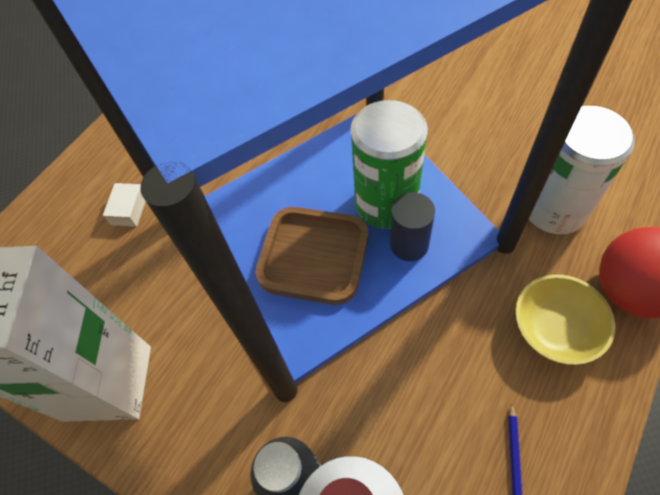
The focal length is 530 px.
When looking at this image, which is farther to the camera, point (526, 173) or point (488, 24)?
point (526, 173)

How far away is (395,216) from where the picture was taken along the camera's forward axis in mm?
480

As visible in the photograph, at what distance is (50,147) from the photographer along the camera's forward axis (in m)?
1.461

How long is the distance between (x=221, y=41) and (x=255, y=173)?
0.351 m

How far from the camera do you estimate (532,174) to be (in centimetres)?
42.5

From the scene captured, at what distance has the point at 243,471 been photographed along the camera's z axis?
45.5 cm

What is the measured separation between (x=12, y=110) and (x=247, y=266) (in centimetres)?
136.1

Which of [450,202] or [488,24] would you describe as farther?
[450,202]

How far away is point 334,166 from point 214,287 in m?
0.347

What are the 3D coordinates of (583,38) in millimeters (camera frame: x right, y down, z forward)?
(150, -124, 313)

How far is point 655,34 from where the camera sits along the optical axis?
67.1 cm

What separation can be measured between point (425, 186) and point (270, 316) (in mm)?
214

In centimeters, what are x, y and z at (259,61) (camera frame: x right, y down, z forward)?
(-3.1, -8.3, 23.8)

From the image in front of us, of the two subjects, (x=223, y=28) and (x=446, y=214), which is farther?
(x=446, y=214)

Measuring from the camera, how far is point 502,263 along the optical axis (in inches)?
20.92

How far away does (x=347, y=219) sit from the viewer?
0.541 metres

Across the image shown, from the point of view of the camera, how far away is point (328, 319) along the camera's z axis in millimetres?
504
